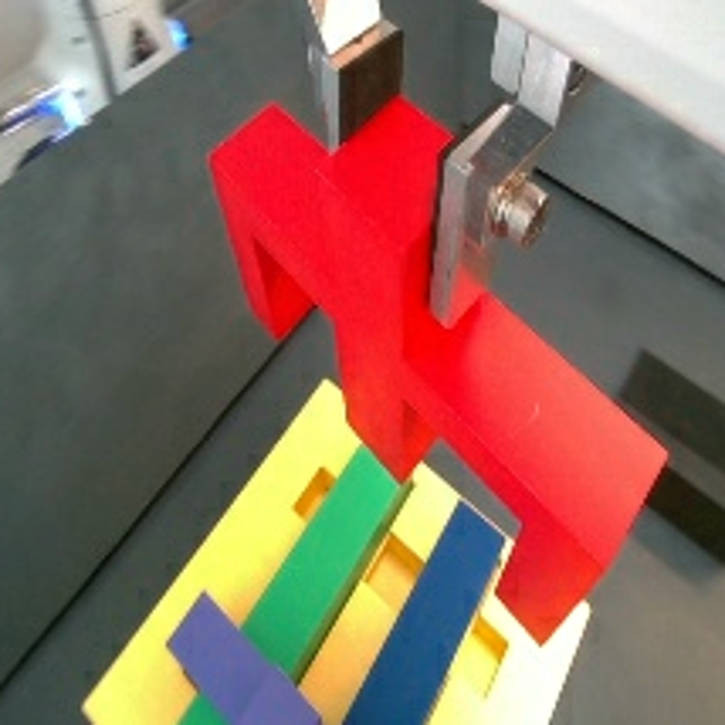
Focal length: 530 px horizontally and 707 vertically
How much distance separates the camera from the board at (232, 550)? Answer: around 0.368 m
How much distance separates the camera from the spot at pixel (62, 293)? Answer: around 0.397 m
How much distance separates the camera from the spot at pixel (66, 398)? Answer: around 0.398 m
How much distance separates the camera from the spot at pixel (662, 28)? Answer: around 0.060 m
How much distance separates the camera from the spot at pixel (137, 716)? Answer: around 0.322 m
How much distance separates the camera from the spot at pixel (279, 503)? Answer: around 0.383 m
